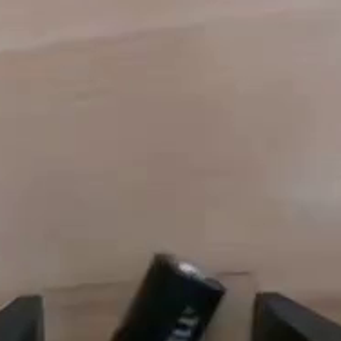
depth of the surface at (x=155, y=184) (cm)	11
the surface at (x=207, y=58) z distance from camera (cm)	11
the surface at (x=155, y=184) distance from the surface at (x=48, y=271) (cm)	3
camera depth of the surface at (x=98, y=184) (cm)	11
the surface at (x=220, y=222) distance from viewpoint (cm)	11
